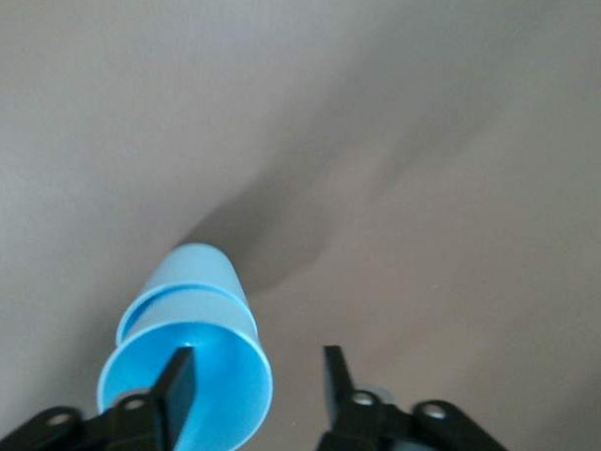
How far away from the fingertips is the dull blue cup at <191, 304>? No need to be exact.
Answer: ~4 cm
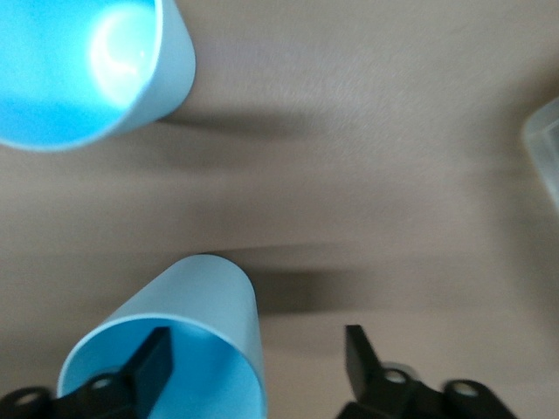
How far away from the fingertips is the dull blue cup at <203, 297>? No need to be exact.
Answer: ~4 cm
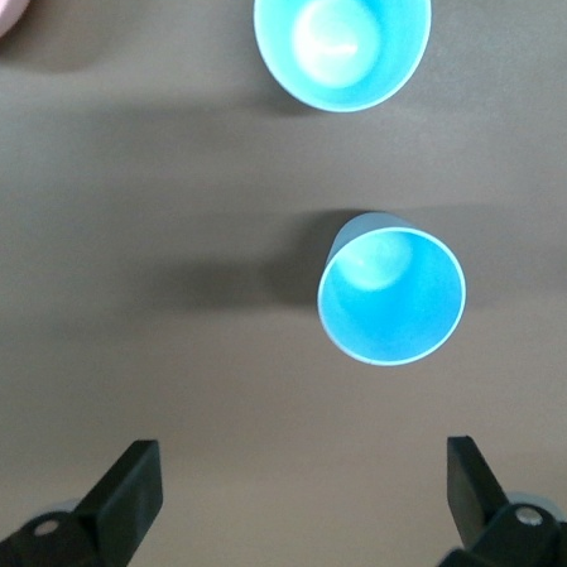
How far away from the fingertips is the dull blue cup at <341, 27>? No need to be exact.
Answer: ~23 cm
